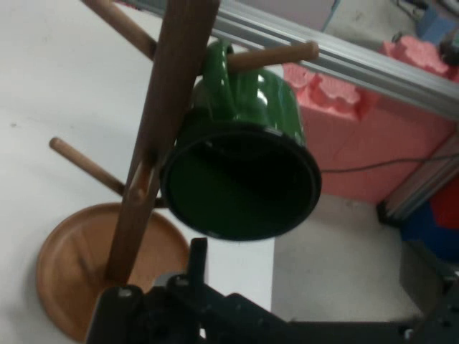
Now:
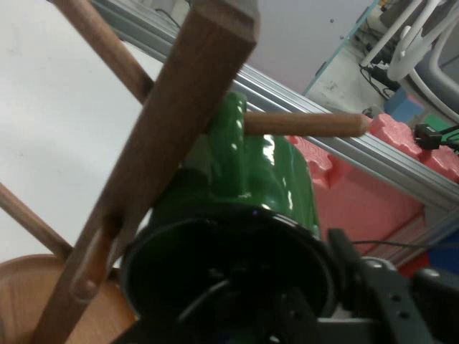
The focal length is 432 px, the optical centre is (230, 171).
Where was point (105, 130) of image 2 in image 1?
[136, 95]
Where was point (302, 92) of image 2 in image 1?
[320, 28]
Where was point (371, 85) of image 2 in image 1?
[400, 8]
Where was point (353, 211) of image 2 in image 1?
[386, 138]
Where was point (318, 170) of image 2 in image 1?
[346, 104]
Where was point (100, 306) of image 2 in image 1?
[157, 238]
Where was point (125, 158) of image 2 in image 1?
[149, 104]
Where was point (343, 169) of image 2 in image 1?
[371, 100]
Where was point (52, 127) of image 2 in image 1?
[91, 100]
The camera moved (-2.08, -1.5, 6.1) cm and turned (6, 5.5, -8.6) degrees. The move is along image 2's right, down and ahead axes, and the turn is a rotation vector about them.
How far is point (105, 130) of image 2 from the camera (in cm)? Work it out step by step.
Same point in image 1: (136, 95)
Lens distortion: small
With the camera's turn undone = (136, 95) rotated by (-6, -5.5, 8.6) degrees = (103, 123)
Parallax in y = 123 - 130 = -7 px, too small to triangulate
Depth ≈ 56.2 cm
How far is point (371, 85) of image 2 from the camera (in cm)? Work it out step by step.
Same point in image 1: (400, 8)
Lens distortion: small
With the camera's turn undone = (400, 8) rotated by (-6, -5.5, 8.6) degrees = (367, 84)
Parallax in x = 367 - 371 = -4 px, too small to triangulate
Depth ≈ 299.3 cm
